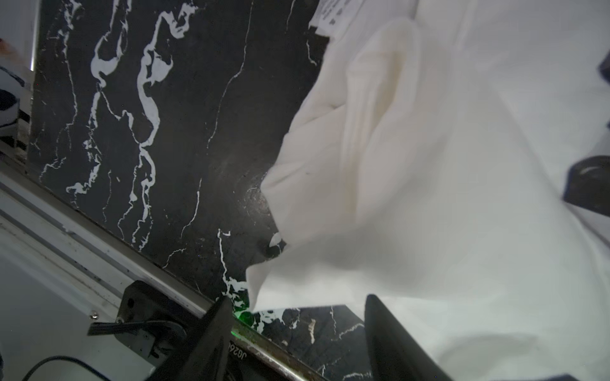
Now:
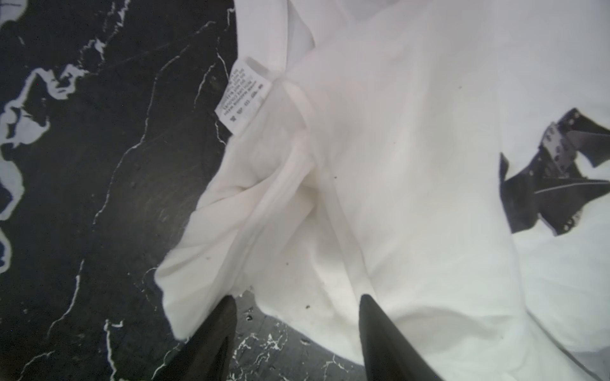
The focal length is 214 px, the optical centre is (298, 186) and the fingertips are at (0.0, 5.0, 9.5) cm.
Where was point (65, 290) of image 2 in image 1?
[190, 202]
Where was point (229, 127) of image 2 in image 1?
[328, 32]
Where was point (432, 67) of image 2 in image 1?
out of view
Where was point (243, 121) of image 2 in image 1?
[344, 21]
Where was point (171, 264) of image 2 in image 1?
[273, 179]
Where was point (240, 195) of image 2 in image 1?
[331, 113]
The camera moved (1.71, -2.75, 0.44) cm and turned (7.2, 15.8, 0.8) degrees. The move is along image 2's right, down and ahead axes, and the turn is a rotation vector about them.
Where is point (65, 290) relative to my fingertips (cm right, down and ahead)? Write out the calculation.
Match in image 1: (190, 202)
Lens distortion: small, but non-square pixels can throw off triangulation
Estimated depth ≈ 13.1 cm
Right of the camera ≈ -14.3 cm
Down from the camera ≈ 6.0 cm
Offset = (right, down, depth) - fingertips = (-14.3, 6.0, 13.1) - (0.0, 5.0, 9.5) = (-14.3, 1.0, 3.6) cm
Is that point where the fingertips would close? no
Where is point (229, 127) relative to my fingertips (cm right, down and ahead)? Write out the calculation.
Match in image 1: (328, 32)
Lens distortion: small, but non-square pixels can throw off triangulation
Estimated depth ≈ 11.4 cm
Right of the camera ≈ -3.7 cm
Down from the camera ≈ -2.9 cm
Offset = (right, down, depth) - fingertips = (-3.7, -2.9, 11.4) - (0.0, 5.0, 9.5) = (-3.7, -7.9, 1.9) cm
Is that point where the fingertips would close? no
